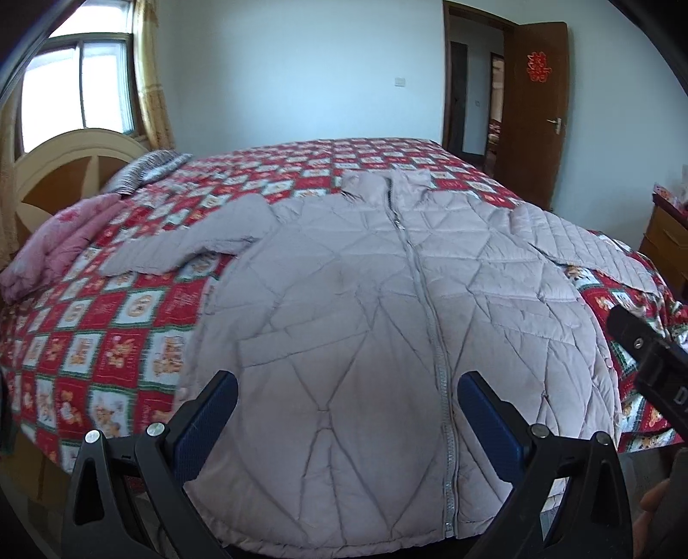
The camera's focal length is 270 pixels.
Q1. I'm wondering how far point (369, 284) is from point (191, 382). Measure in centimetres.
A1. 22.5 cm.

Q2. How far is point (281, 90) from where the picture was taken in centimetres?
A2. 156.6 cm.

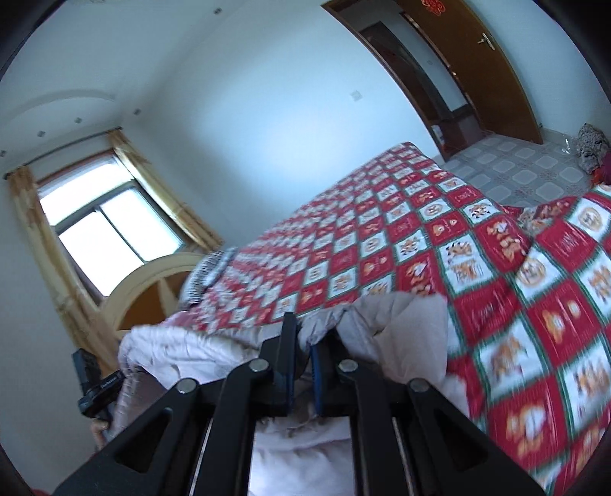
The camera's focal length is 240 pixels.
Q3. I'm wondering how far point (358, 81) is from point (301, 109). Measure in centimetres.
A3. 55.9 cm.

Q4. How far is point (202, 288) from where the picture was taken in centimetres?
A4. 147.1 cm.

